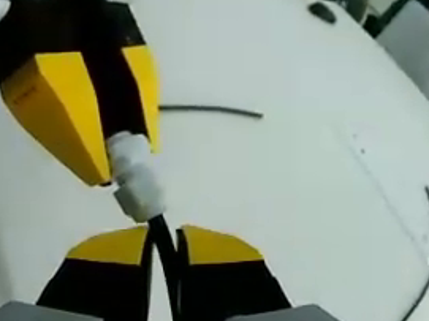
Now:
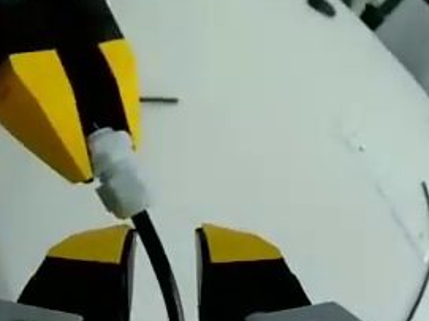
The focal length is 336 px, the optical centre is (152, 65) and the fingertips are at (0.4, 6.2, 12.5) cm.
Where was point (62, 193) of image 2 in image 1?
[74, 195]
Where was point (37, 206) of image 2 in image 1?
[41, 207]
